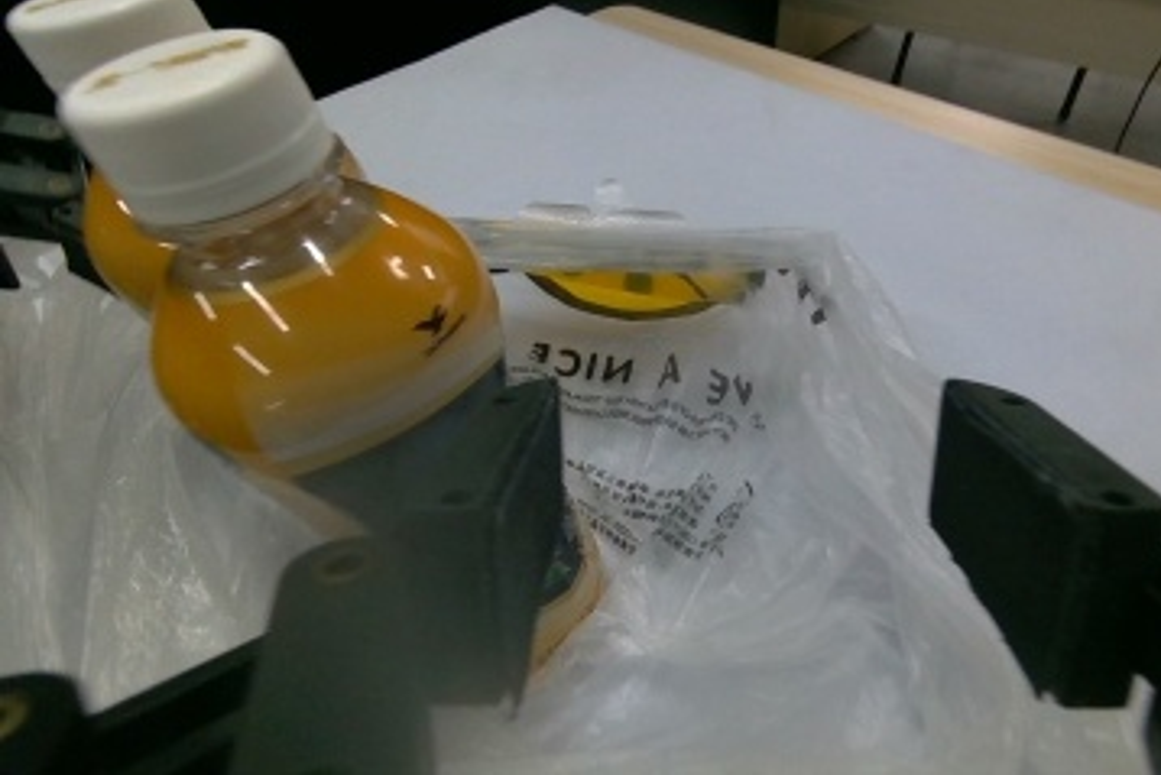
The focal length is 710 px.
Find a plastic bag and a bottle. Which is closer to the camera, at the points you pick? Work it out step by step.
Plastic bag: at (786, 646), depth ~ 20.5 cm
Bottle: at (325, 319), depth ~ 11.4 cm
Depths: 11.4 < 20.5
Closer to the camera: bottle
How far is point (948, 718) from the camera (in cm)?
18.8
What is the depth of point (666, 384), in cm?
26.3
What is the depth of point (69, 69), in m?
0.126
